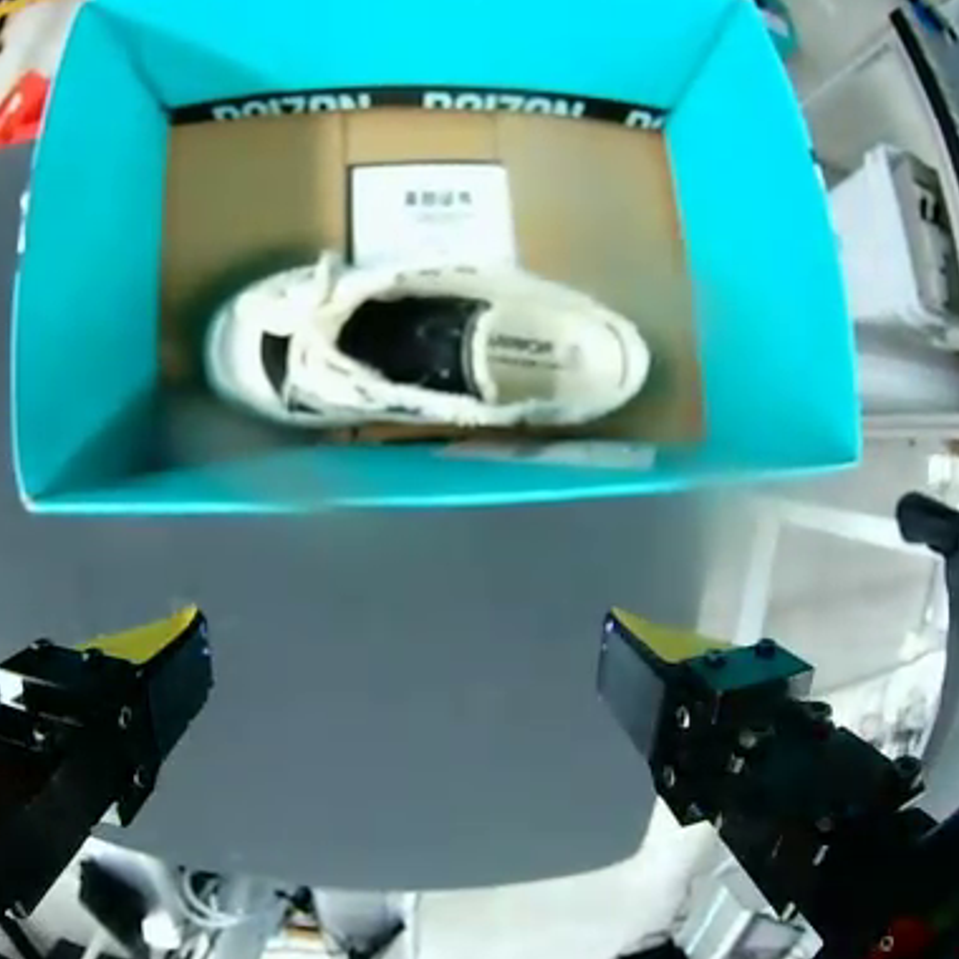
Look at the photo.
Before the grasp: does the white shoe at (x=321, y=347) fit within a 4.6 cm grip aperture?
No.
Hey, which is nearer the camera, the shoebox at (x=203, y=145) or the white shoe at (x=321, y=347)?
white shoe
